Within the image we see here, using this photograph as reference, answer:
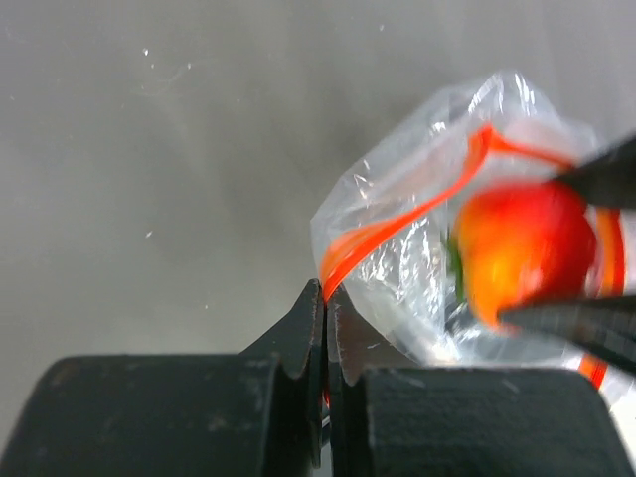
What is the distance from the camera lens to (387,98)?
0.864 feet

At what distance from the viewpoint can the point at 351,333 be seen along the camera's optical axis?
96 mm

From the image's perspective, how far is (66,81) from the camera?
18.2cm

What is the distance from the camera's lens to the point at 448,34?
0.280 metres

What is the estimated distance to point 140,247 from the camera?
0.205 metres

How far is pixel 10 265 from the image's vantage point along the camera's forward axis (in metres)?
0.180

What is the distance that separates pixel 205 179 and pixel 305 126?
0.069 meters

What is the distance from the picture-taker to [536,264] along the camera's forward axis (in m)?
0.167

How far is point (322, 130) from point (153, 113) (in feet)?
0.322

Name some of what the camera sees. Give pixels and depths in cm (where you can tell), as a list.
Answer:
- tomato [517, 248]: 16.9 cm
- clear bag [397, 263]

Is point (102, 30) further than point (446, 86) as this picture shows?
No

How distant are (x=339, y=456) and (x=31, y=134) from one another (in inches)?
7.79

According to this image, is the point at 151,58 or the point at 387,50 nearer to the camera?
the point at 151,58

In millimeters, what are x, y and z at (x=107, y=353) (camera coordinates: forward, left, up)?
(209, 117, -62)

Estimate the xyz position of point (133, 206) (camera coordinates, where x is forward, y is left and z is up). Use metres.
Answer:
(0.201, 0.099, 0.017)

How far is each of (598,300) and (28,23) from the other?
10.46 inches

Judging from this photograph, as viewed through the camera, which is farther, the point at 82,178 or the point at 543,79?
the point at 543,79

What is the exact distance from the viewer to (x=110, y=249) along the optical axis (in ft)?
0.651
